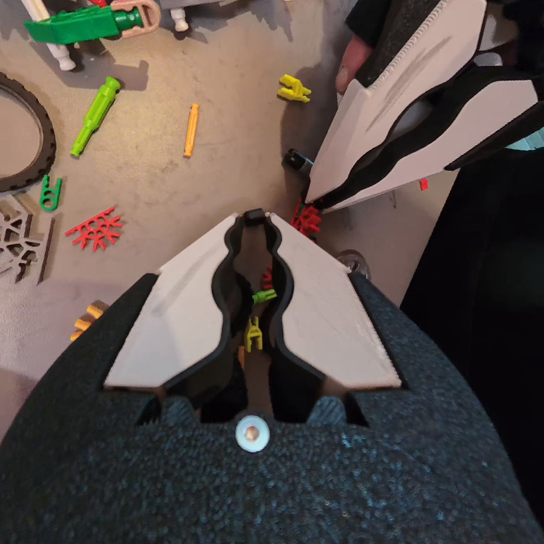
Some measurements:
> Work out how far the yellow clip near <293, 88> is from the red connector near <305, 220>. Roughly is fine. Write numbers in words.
eight centimetres
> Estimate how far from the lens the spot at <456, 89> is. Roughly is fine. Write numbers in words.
twelve centimetres
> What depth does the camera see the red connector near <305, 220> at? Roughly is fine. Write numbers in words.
sixteen centimetres
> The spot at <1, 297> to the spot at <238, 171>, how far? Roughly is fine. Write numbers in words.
twelve centimetres
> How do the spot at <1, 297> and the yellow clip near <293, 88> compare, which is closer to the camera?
the spot at <1, 297>
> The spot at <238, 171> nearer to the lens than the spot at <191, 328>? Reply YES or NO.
NO
